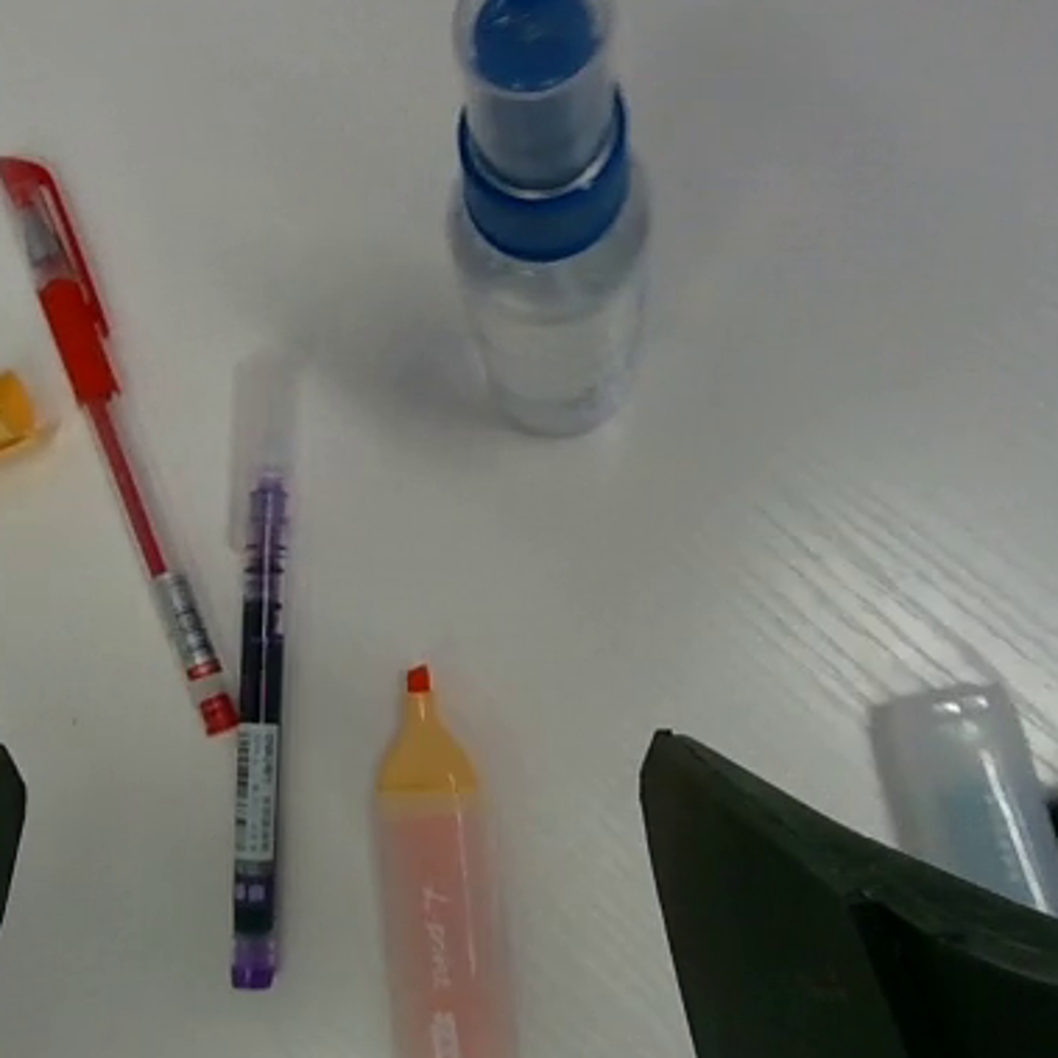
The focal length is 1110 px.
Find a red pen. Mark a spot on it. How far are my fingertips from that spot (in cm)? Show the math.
Where the fingertips would meet: at (329, 765), depth ≈ 14.9 cm
Red pen: at (68, 294), depth ≈ 25.8 cm
Ahead = object depth - fingertip depth = 25.8 - 14.9 = 10.9 cm
Right of the fingertips ≈ -6.5 cm
Down from the fingertips ≈ -9.6 cm
Straight-line distance = sqrt(ahead^2 + right^2 + down^2) = sqrt(10.9^2 + (-6.5)^2 + (-9.6)^2) = 15.9 cm
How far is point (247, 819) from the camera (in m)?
0.24
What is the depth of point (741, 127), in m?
0.24
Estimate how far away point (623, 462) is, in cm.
23.7
